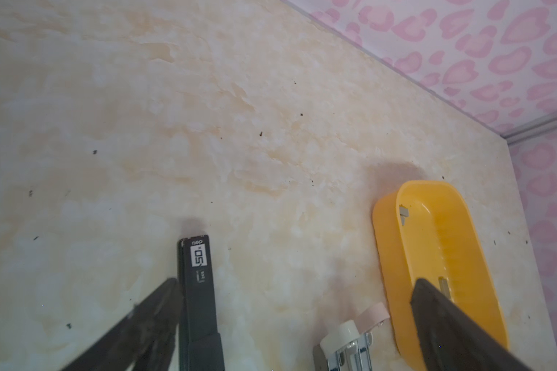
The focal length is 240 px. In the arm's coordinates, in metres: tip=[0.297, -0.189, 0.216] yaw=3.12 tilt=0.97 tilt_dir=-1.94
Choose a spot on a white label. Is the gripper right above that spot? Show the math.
White label: at (198, 250)
Going straight down, the gripper lands at: (211, 281)
Error right in the image ≈ -0.015 m
Error up in the image ≈ 0.026 m
Image right, in the arm's axes = (cos(yaw), sin(yaw)) = (cos(3.12), sin(3.12)) = (-1.000, 0.022)
Image up, in the arm's axes = (-sin(yaw), cos(yaw)) = (-0.022, -1.000)
Move = error right × image right + error up × image up = -0.015 × (-1.000, 0.022) + 0.026 × (-0.022, -1.000) = (0.014, -0.026) m
Target = tip + move = (0.297, -0.189) + (0.014, -0.026) = (0.311, -0.215) m
Length of the move = √(0.014² + (-0.026)²) = 0.030 m
Lined up (within 0.02 m)? 0.030 ≥ 0.02, so no
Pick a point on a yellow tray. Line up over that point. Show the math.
Yellow tray: at (432, 249)
Going straight down, the gripper lands at: (211, 281)
Error right in the image ≈ 0.365 m
Error up in the image ≈ 0.039 m
Image right, in the arm's axes = (cos(yaw), sin(yaw)) = (cos(3.12), sin(3.12)) = (-1.000, 0.022)
Image up, in the arm's axes = (-sin(yaw), cos(yaw)) = (-0.022, -1.000)
Move = error right × image right + error up × image up = 0.365 × (-1.000, 0.022) + 0.039 × (-0.022, -1.000) = (-0.366, -0.031) m
Target = tip + move = (0.297, -0.189) + (-0.366, -0.031) = (-0.069, -0.220) m
Length of the move = √((-0.366)² + (-0.031)²) = 0.367 m
Already lined up (within 0.02 m)? 0.367 ≥ 0.02, so no
